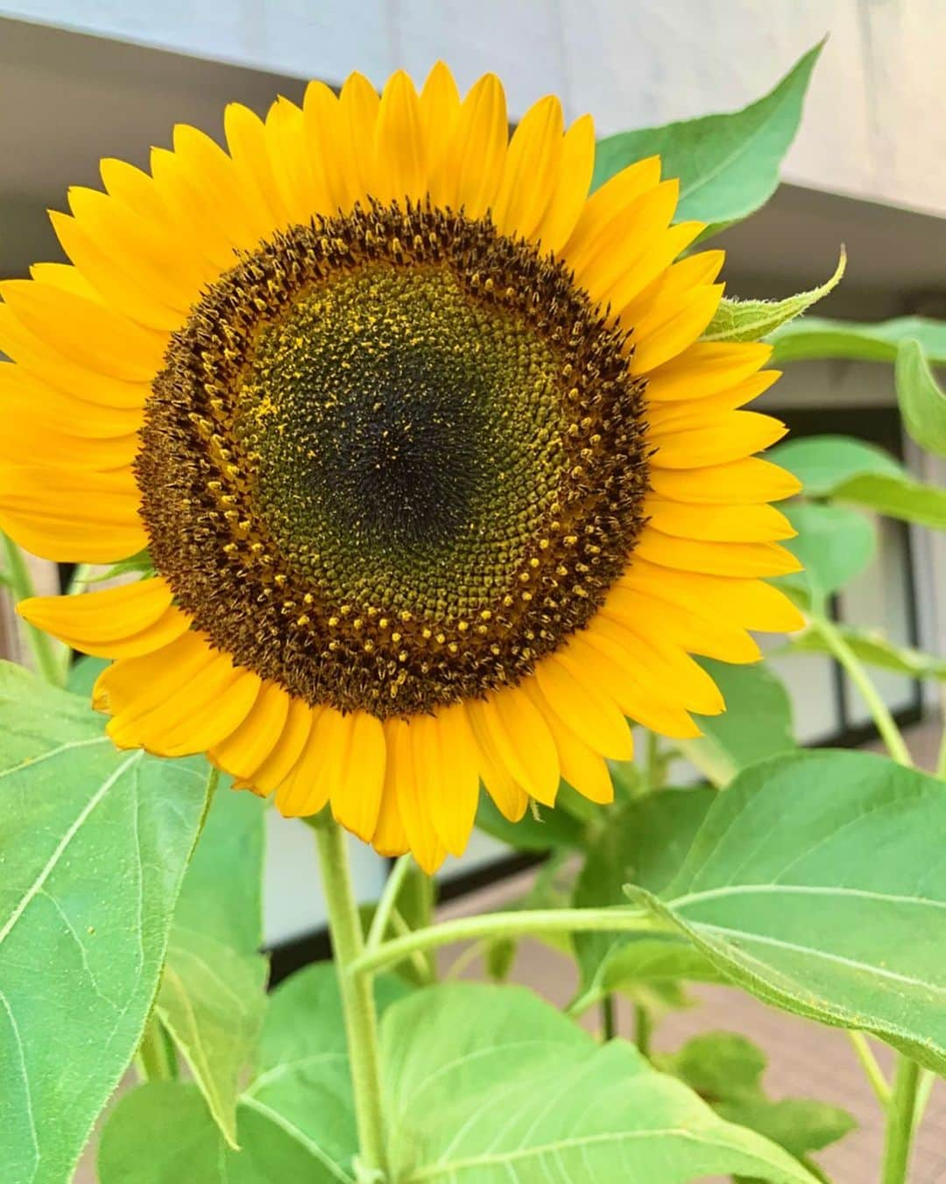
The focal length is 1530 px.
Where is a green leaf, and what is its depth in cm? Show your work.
Location: (720, 151)
Edge pixels: (592, 186), (801, 117)
Size in the image = √((801 − 592)² + (186 − 117)²) = 220 px
Physical size ≈ 5.1 cm
Distance = focal length × physical size / size in the image = 1530 × 5.1 / 220 = 35.5 cm
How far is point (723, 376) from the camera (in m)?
0.298
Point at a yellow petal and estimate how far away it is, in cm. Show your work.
Location: (716, 595)
Edge pixels: (625, 574), (803, 618)
Size in the image = √((803 − 625)² + (618 − 574)²) = 183 px
Physical size ≈ 3.6 cm
Distance = focal length × physical size / size in the image = 1530 × 3.6 / 183 = 30.1 cm
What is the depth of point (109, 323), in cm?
30.0
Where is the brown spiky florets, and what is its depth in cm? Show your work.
Location: (392, 460)
Edge pixels: (189, 612), (598, 310)
Size in the image = √((598 − 189)² + (612 − 310)²) = 508 px
Physical size ≈ 10.3 cm
Distance = focal length × physical size / size in the image = 1530 × 10.3 / 508 = 31.0 cm
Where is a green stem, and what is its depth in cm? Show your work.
Location: (509, 929)
Edge pixels: (349, 968), (656, 918)
Size in the image = √((656 − 349)² + (968 − 918)²) = 311 px
Physical size ≈ 6.9 cm
Distance = focal length × physical size / size in the image = 1530 × 6.9 / 311 = 33.9 cm
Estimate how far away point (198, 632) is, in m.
0.309
